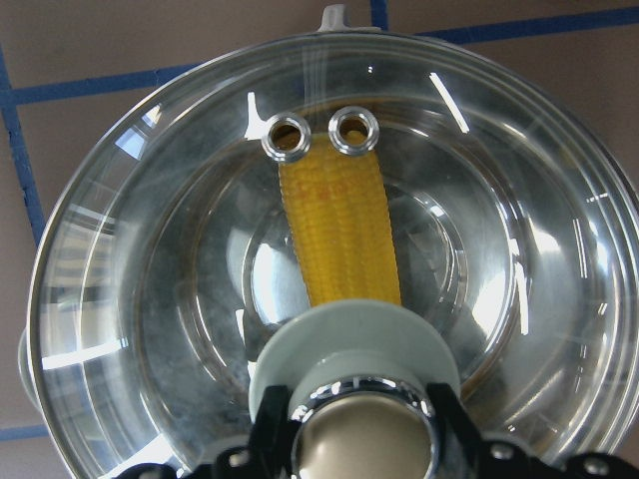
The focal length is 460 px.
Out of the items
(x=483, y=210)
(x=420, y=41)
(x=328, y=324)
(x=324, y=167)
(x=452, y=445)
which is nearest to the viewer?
(x=452, y=445)

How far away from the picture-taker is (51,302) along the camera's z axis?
0.171m

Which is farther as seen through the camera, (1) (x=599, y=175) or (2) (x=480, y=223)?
(2) (x=480, y=223)

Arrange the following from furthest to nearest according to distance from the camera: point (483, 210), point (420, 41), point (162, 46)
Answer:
point (162, 46) → point (483, 210) → point (420, 41)

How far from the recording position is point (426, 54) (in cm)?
17.0

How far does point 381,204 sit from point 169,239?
0.331 feet

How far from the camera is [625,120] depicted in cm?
29.9

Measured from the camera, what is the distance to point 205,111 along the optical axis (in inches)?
6.64

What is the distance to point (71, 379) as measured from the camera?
0.592ft

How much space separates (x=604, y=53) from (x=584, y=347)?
0.632 ft

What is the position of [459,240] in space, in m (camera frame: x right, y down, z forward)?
(0.078, 0.003, 0.269)

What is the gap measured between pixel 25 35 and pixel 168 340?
0.210 metres

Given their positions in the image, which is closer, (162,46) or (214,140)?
(214,140)

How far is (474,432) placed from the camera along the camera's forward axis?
0.380 feet

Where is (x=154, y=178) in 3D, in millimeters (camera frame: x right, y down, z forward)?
(-65, -22, 176)

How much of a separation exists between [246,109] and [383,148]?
96mm

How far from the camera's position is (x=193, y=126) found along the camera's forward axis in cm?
17.0

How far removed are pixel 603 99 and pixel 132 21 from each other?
299 millimetres

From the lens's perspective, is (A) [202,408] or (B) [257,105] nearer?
(B) [257,105]

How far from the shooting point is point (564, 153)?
0.179 metres

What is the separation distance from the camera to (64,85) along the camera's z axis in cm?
28.5

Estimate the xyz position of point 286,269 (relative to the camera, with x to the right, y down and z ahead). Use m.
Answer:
(-0.024, 0.020, 0.276)

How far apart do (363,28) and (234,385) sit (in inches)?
8.40
